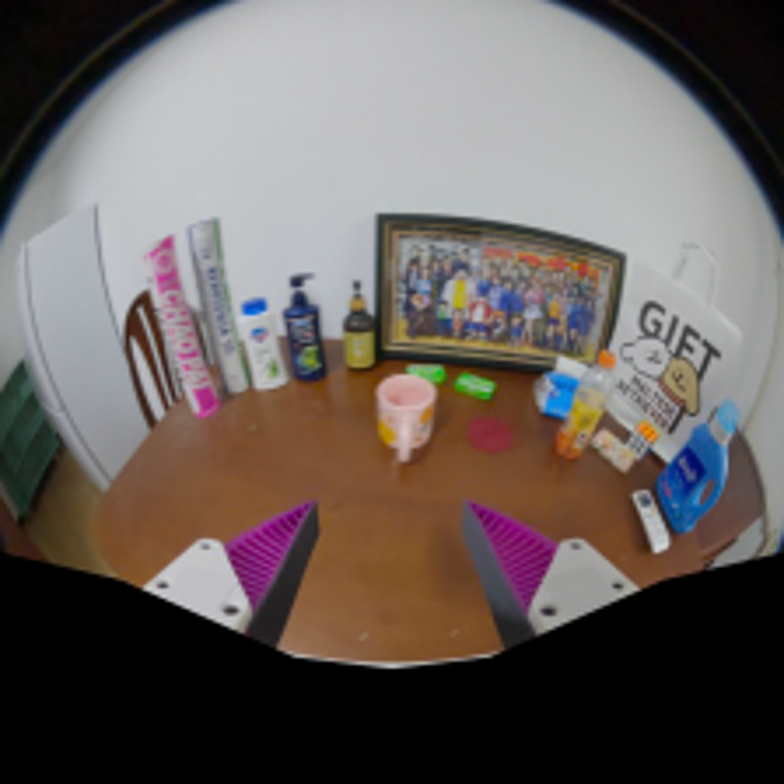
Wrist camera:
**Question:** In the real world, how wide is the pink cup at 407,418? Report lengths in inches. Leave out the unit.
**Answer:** 3.4

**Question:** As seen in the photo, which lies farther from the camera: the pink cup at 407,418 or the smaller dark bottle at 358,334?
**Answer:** smaller dark bottle

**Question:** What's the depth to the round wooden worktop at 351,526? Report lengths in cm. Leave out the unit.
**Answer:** 40.1

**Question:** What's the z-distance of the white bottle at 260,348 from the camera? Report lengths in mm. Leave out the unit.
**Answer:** 600

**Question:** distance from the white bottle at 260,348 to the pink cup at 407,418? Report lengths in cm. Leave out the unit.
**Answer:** 35.4

